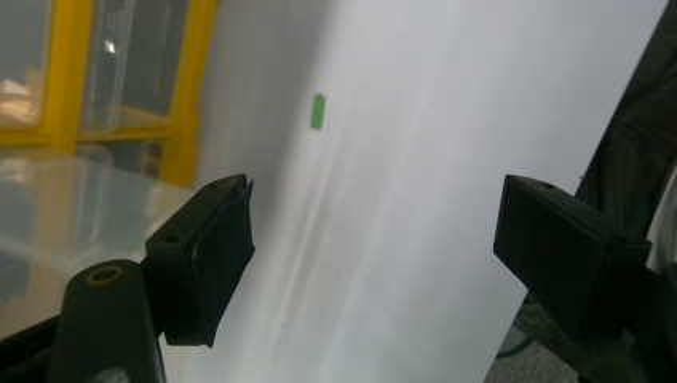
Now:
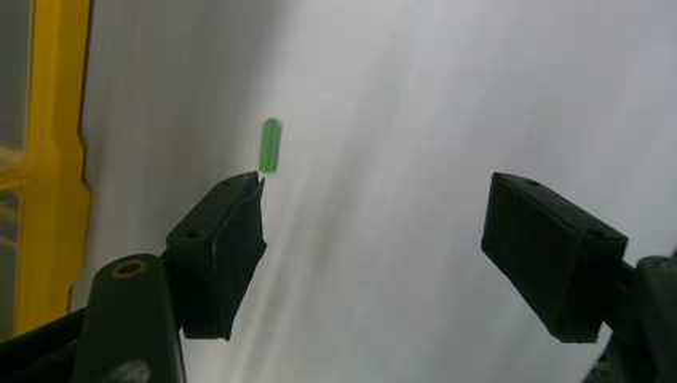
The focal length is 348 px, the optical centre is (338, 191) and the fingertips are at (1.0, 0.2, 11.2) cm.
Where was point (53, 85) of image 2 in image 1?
[189, 75]
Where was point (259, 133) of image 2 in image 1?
[311, 103]
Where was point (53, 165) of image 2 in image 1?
[182, 127]
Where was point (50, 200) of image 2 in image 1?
[177, 151]
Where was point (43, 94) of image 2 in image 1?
[183, 81]
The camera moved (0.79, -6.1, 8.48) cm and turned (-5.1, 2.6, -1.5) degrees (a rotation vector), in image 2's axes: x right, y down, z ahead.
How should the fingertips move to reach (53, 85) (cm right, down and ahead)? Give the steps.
In image 1: (189, 75)
Lens distortion: small
Without the rotation = (189, 75) rotated by (5.1, -2.6, 1.5) degrees = (168, 32)
Shift in x = 168 - 53 = 115 px
Pixels from centre = 168 - 338 = -170 px
Depth = (focal length * move right - pixels from centre * move ahead) / shift = (348 * 0.79 - (-170) * 8.48) / 115 = (274.92 - (-1441.6)) / 115 = 1716.52 / 115 = 14.9 cm
Right of the camera: about -12.3 cm
Down from the camera: about -4.7 cm
Offset = (right, down, depth) - fingertips = (-12.3, -4.7, 14.9) - (1.0, 0.2, 11.2) = (-13.3, -4.9, 3.7) cm
Between the fingers? no
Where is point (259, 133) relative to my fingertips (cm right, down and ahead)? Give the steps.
In image 1: (311, 103)
Lens distortion: small
Without the rotation = (311, 103) rotated by (5.1, -2.6, 1.5) degrees = (297, 68)
Shift in y = 68 - 133 = -65 px
Pixels from centre = 68 - 191 = -123 px
Depth = (focal length * move down - pixels from centre * move ahead) / shift = (348 * (-6.1) - (-123) * 8.48) / (-65) = (-2122.8 - (-1043.04)) / (-65) = -1079.76 / (-65) = 16.6 cm
Right of the camera = (x - centre x) * depth / focal length = (259 - 338) * 16.6 / 348 = -3.8 cm
Down from the camera = (y - centre y) * depth / focal length = (133 - 191) * 16.6 / 348 = -2.8 cm
Offset = (right, down, depth) - fingertips = (-3.8, -2.8, 16.6) - (1.0, 0.2, 11.2) = (-4.8, -3.0, 5.4) cm
Between the fingers? no
